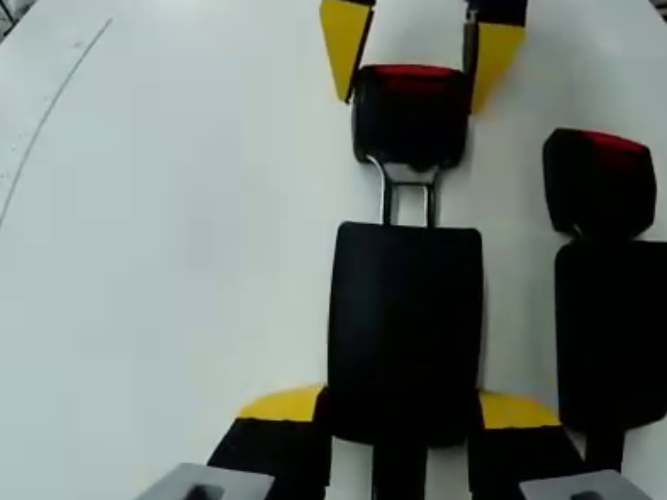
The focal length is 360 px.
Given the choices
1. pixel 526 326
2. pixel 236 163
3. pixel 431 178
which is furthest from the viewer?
pixel 236 163

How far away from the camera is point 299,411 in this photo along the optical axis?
92 mm

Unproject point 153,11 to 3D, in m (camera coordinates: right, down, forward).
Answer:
(-0.175, -0.208, 0.244)

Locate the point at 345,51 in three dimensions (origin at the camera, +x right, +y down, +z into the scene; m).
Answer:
(0.003, -0.085, 0.138)

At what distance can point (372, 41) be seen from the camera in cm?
18.8

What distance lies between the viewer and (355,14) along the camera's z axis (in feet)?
0.41

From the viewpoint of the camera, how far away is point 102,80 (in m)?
0.22

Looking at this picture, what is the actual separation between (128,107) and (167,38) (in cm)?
7.0

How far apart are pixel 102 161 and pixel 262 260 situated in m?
0.13

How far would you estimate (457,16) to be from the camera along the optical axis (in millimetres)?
189

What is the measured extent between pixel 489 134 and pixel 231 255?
13.4cm

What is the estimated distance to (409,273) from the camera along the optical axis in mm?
107

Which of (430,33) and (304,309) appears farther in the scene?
(430,33)

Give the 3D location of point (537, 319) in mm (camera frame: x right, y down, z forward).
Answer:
(81, 30, 128)

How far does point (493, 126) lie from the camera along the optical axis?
0.16 meters

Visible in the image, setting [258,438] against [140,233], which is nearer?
[258,438]

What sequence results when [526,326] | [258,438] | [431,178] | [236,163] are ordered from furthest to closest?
[236,163] > [431,178] > [526,326] > [258,438]

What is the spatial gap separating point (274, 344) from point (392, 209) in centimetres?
7.5

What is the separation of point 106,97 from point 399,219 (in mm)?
230

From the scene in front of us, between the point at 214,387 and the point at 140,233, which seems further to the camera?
the point at 140,233

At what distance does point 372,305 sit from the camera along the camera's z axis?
4.16 inches

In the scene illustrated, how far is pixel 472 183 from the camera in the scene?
15.0cm

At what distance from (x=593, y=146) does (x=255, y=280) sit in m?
0.15
